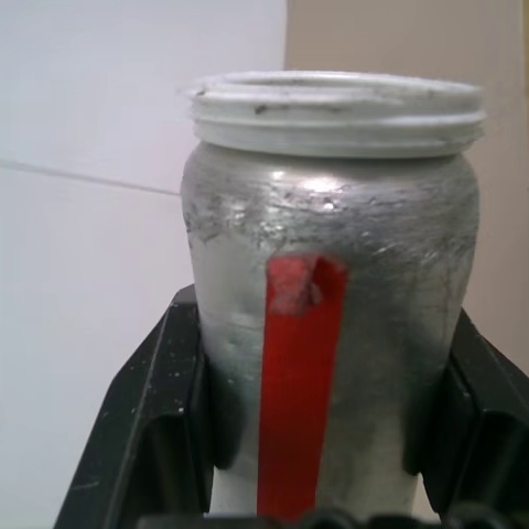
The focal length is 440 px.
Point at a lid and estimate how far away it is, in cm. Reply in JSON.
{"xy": [268, 118], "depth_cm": 5.3}
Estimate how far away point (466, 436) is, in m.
0.061
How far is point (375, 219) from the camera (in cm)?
5.4
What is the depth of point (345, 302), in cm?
5.6
